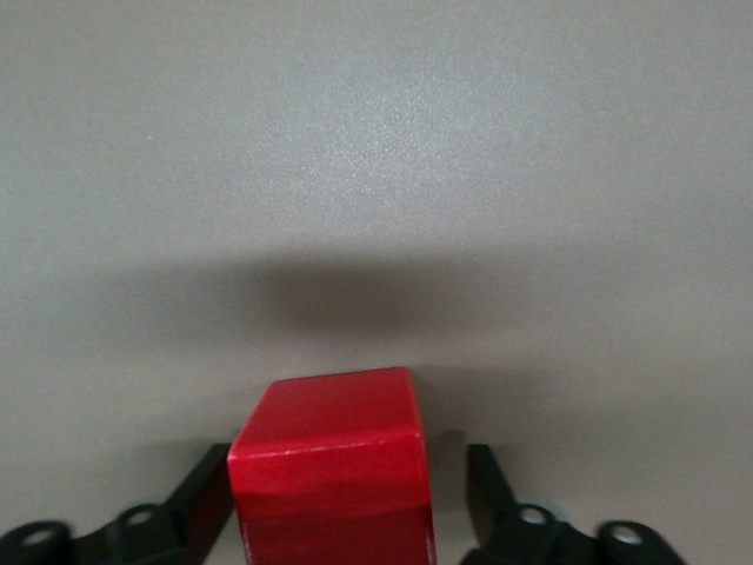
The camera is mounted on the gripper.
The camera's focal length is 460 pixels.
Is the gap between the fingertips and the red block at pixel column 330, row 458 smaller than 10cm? yes
